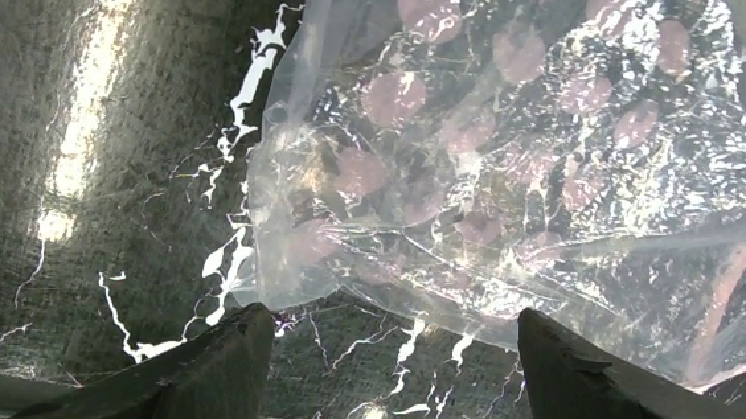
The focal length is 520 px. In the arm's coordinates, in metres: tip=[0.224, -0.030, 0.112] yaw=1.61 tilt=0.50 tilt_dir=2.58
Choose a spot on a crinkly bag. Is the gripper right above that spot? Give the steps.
Crinkly bag: at (566, 123)
Spot straight below the gripper: (334, 194)
Error right in the image ≈ 0.117 m
Error up in the image ≈ 0.027 m
Image right, in the arm's axes = (cos(yaw), sin(yaw)) = (cos(1.61), sin(1.61)) = (-0.039, 0.999)
Image up, in the arm's axes = (-sin(yaw), cos(yaw)) = (-0.999, -0.039)
Move = error right × image right + error up × image up = 0.117 × (-0.039, 0.999) + 0.027 × (-0.999, -0.039) = (-0.032, 0.116) m
New position = tip + move = (0.224, -0.030) + (-0.032, 0.116) = (0.192, 0.086) m
Length of the move = √((-0.032)² + 0.116²) = 0.120 m
Lined up (within 0.02 m)? 0.120 ≥ 0.02, so no
